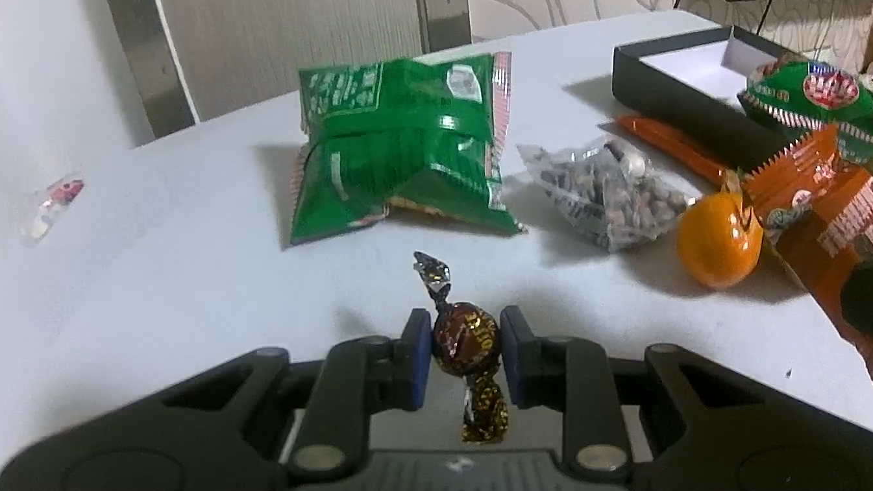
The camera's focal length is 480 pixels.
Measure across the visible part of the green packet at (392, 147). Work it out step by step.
Real size: about 11.1 cm
Opposite edges: (300, 152), (503, 142)
Apparent size = sqrt((503 - 300)^2 + (152 - 142)^2) = 203 px
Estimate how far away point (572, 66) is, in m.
0.421
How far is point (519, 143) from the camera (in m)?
0.324
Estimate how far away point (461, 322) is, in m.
0.139
